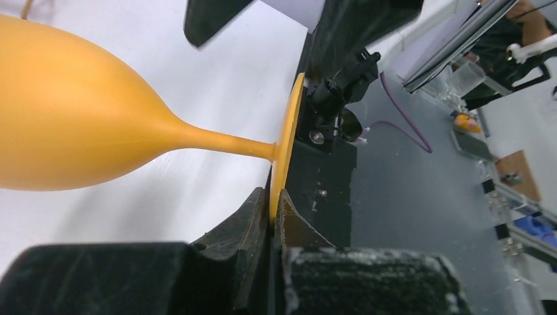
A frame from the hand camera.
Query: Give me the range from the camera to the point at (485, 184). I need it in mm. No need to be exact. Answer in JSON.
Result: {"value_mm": 684}
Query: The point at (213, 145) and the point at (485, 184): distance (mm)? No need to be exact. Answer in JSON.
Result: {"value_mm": 763}
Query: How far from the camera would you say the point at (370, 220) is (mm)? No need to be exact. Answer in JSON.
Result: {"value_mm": 469}
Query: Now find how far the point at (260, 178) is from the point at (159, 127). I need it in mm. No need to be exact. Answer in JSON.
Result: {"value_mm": 296}
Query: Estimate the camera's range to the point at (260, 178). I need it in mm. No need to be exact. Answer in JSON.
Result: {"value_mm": 419}
